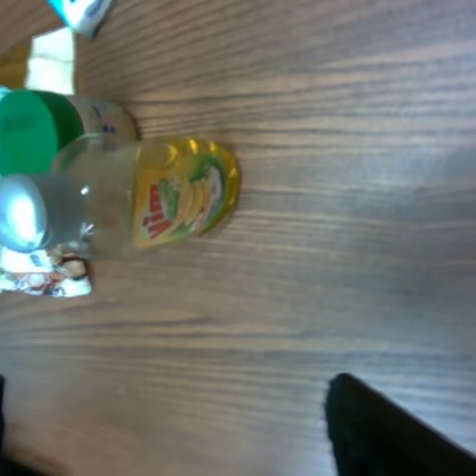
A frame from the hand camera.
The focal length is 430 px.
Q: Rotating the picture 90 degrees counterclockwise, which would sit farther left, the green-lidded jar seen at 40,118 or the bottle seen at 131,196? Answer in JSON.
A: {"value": "the green-lidded jar"}
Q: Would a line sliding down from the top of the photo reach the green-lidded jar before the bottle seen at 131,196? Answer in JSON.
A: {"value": "yes"}
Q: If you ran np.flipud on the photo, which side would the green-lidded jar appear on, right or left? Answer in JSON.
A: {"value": "left"}
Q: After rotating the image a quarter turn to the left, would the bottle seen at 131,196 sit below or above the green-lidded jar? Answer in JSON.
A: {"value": "above"}
